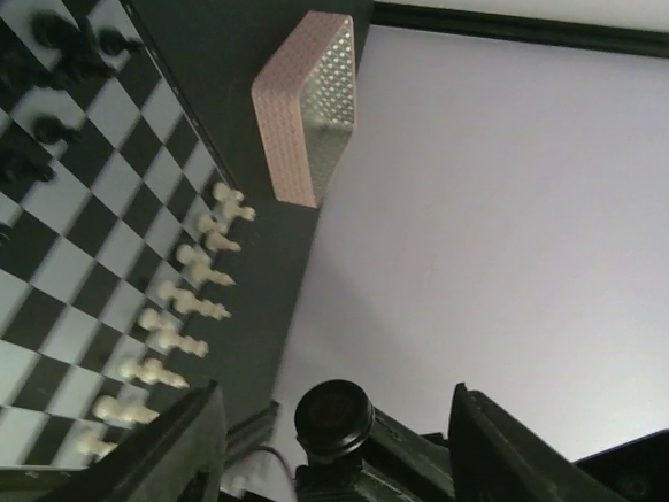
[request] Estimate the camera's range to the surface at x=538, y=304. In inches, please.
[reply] 28.0 in
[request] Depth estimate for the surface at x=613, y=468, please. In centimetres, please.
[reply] 13.8 cm
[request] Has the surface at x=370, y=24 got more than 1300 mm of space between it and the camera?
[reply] No
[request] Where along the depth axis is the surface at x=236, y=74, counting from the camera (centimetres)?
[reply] 41.7 cm
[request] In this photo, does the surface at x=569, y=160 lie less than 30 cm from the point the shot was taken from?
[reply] No
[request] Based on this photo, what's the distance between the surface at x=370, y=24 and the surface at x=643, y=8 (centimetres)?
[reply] 42.1 cm
